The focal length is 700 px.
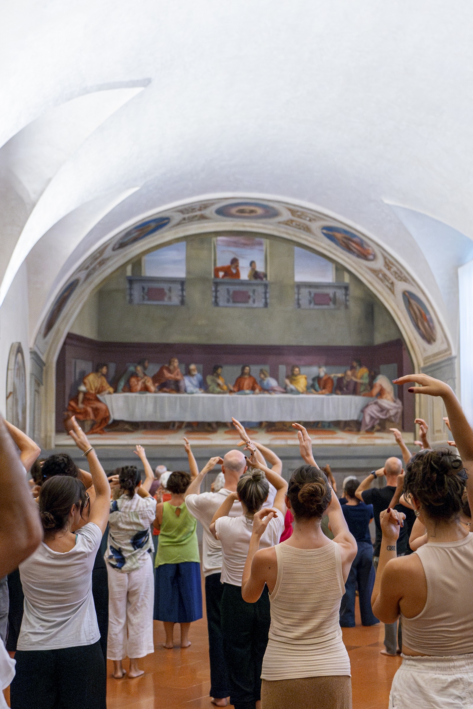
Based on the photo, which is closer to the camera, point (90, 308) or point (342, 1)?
point (342, 1)

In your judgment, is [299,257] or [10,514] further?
[299,257]

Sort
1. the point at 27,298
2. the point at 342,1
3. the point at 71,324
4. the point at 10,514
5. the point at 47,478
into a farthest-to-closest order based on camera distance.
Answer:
1. the point at 71,324
2. the point at 27,298
3. the point at 342,1
4. the point at 47,478
5. the point at 10,514

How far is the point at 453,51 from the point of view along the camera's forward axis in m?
8.18

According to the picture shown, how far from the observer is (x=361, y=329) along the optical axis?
16.2m

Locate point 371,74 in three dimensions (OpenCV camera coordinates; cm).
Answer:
(176, -366, 912)

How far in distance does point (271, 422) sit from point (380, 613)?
1328cm

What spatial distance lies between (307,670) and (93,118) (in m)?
7.54

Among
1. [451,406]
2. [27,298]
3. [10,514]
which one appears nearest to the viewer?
[10,514]

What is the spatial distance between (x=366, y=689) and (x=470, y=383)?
909cm

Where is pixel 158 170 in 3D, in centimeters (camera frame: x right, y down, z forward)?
(-130, -308, 1166)

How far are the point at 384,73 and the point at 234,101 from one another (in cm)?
223

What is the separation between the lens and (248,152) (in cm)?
1230

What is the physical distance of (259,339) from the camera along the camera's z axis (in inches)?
625

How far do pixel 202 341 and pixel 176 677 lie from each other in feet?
33.9

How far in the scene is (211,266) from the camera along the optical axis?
627 inches

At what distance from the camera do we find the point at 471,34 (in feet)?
25.7

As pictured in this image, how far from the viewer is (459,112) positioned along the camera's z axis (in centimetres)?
916

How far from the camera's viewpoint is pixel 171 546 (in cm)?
653

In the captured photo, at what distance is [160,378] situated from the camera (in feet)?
50.4

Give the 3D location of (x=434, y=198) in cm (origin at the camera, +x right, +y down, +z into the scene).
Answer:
(325, -257, 1147)

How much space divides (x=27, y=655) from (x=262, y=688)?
102 cm

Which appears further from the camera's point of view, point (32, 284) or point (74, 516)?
point (32, 284)
